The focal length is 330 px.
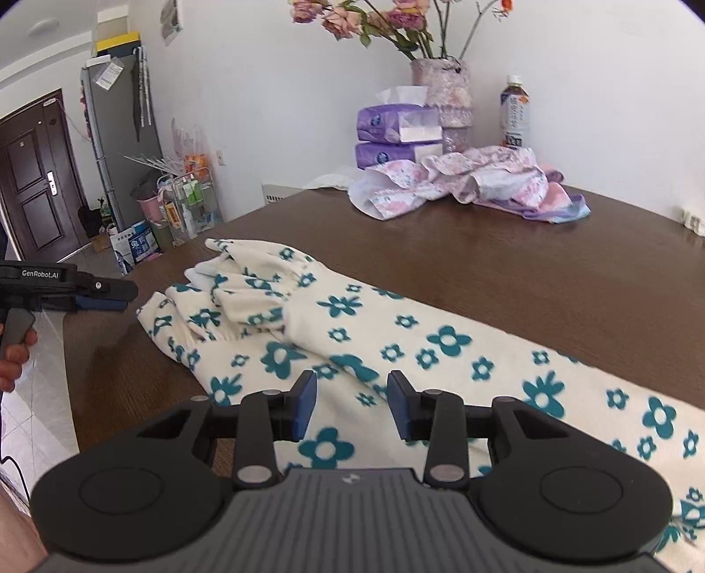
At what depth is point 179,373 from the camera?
226mm

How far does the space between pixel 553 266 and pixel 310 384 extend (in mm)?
290

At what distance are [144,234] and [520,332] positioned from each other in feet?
8.85

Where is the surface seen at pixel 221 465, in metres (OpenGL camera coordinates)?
(-0.071, -0.091, -0.152)

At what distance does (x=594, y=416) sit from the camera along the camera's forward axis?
0.14 meters

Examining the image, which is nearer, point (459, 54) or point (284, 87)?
point (459, 54)

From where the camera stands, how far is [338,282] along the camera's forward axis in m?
0.27

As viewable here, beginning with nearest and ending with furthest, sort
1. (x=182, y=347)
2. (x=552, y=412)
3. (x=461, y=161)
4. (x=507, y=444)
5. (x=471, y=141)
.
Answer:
(x=507, y=444) < (x=552, y=412) < (x=182, y=347) < (x=461, y=161) < (x=471, y=141)

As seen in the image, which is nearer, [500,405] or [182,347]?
[500,405]

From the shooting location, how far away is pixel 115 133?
1.86m

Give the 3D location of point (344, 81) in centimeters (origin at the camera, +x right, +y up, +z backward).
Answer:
(-2.4, 62.5, -79.8)

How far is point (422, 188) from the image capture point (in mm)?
455

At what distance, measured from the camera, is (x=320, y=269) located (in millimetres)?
276

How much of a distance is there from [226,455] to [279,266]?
0.16m

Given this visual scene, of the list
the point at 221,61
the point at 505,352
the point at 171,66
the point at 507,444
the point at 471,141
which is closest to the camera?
the point at 507,444

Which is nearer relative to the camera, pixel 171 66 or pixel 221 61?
pixel 221 61

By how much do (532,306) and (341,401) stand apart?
18.0cm

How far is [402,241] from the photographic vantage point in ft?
1.20

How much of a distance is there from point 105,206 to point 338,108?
3175 millimetres

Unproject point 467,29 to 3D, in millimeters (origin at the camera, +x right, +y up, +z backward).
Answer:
(238, 558, -480)

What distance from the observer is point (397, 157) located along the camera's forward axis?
53.2cm

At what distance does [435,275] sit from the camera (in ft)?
0.98

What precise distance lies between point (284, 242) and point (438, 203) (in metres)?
0.23
